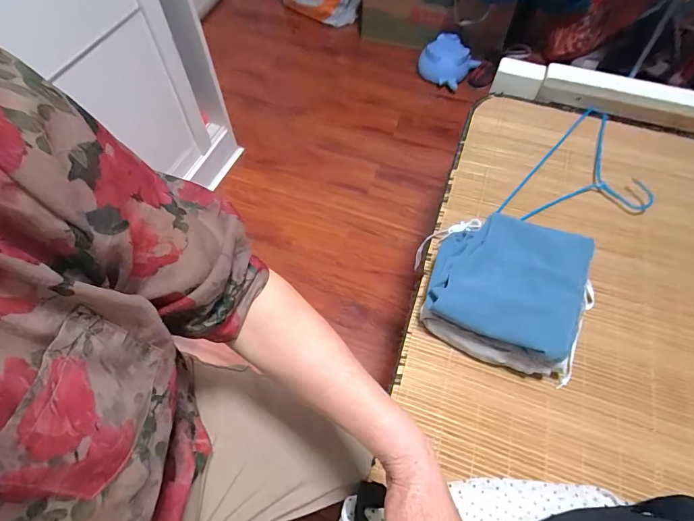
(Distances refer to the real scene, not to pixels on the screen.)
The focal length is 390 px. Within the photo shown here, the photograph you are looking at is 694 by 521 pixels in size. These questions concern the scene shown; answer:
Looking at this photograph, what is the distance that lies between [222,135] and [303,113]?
40.7 centimetres

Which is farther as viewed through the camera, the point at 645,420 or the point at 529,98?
the point at 529,98

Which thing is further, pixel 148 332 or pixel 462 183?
pixel 462 183

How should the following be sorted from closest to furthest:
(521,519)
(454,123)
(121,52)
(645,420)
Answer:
(521,519) < (645,420) < (121,52) < (454,123)

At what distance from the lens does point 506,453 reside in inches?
20.19

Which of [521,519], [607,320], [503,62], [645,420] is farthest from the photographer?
[503,62]

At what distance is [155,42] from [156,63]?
56 millimetres

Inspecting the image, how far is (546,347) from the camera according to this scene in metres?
0.507

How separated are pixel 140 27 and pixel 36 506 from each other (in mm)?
1079

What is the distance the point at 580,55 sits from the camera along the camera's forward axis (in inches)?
57.46

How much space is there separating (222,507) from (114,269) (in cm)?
33.3

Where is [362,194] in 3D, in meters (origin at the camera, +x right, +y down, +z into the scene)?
(0.051, -0.221, 1.286)

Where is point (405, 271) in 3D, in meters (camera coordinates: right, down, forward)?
(0.170, 0.032, 1.124)

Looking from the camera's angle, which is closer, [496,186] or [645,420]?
[645,420]

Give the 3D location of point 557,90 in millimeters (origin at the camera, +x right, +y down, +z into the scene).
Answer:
(455, -368, 837)

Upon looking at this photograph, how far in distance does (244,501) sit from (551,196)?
0.713 metres

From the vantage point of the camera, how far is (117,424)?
223 millimetres

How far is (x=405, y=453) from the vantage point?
0.303 metres

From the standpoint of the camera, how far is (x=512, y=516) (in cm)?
46.1

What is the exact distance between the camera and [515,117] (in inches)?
33.24

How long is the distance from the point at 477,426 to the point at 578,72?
755mm

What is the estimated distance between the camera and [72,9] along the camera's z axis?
97.0 cm

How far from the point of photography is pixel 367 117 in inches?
60.45
